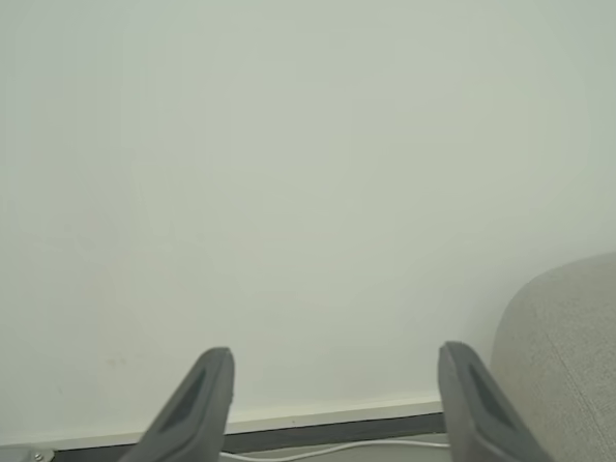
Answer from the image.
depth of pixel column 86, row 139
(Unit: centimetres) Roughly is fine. Pixel column 86, row 139 has a depth from the camera of 69 centimetres.
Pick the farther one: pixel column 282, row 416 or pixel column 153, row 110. Of pixel column 282, row 416 and pixel column 153, row 110, the camera is farther from pixel column 282, row 416.
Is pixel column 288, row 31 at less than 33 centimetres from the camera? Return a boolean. False
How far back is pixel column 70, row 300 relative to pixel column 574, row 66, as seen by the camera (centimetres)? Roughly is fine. In this image, pixel column 70, row 300 is behind pixel column 574, row 66 by roughly 20 centimetres.
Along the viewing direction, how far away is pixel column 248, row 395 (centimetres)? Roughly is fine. The camera sees pixel column 248, row 395 at a depth of 81 centimetres.
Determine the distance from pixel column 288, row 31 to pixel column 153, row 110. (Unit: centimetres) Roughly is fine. The distance of pixel column 288, row 31 from pixel column 153, row 110 is about 19 centimetres.
